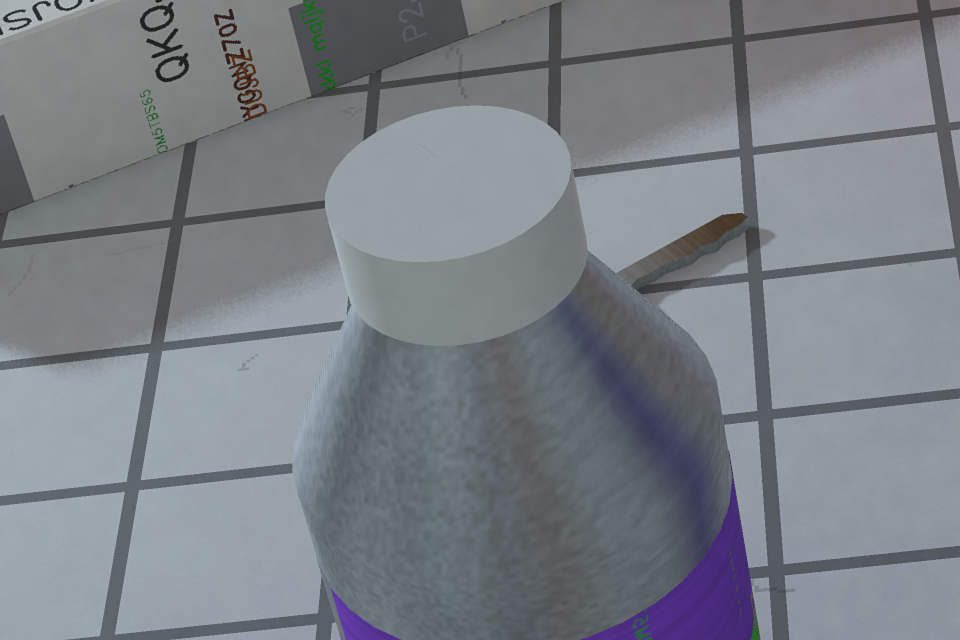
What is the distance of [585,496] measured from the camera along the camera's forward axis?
35.1cm

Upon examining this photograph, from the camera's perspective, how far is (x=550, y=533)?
1.150 ft

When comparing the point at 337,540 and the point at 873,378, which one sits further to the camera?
the point at 873,378

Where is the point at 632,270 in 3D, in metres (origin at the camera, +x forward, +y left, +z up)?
(0.531, -0.028, 0.009)

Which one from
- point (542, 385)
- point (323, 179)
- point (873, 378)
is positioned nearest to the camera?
point (542, 385)

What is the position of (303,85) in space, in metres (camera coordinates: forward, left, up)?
(0.593, 0.036, 0.048)

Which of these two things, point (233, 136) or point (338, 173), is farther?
point (233, 136)

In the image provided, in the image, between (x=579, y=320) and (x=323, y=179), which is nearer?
(x=579, y=320)

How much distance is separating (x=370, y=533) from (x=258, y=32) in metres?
0.242

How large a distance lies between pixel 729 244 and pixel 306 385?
0.082 meters

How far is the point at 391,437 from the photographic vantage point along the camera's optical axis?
353 millimetres

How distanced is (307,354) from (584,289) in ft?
0.610

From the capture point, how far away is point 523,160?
34.8 centimetres

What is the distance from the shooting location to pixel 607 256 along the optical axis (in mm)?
540

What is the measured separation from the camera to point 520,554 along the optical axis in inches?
13.80

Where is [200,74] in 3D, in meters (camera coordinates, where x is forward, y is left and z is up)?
(0.582, 0.056, 0.049)

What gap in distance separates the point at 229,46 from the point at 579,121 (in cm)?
7.2

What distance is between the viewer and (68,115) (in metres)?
0.576

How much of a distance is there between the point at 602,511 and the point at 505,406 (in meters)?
0.018

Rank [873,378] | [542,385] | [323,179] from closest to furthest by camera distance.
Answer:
[542,385] < [873,378] < [323,179]

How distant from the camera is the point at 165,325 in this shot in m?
0.547

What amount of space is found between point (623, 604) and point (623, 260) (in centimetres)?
18.5

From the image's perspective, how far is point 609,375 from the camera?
0.353 m
